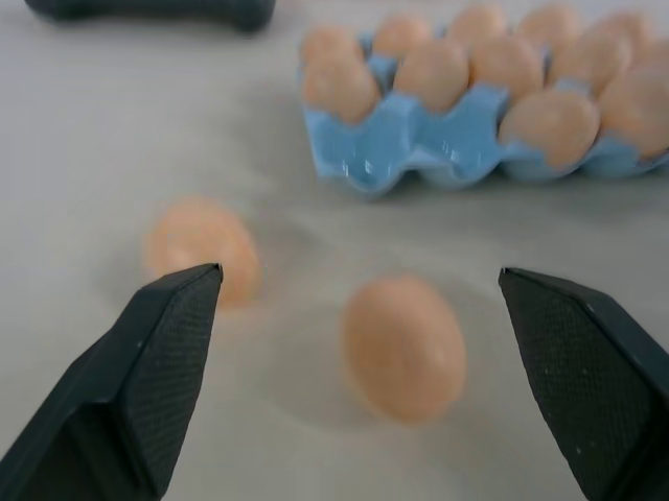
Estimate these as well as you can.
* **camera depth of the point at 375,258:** 16.7 cm
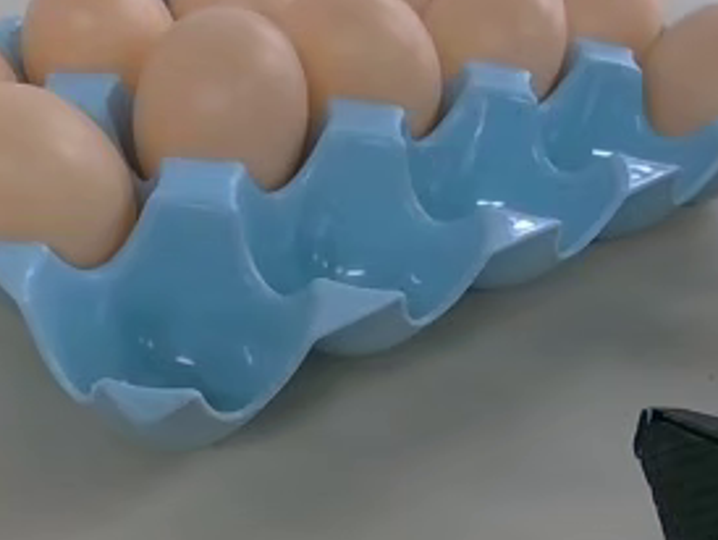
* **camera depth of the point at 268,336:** 18.4 cm
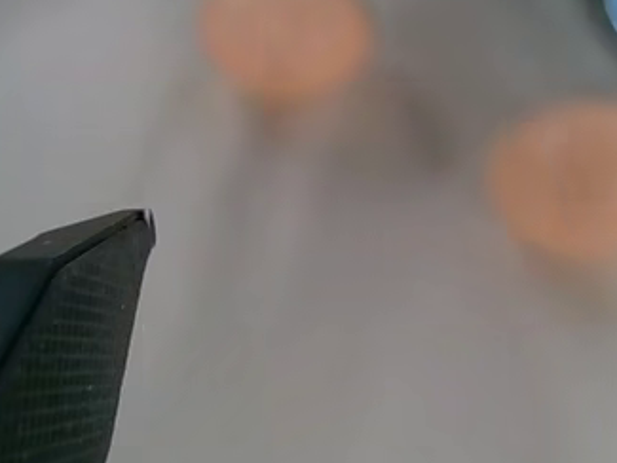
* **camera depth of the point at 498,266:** 19.4 cm
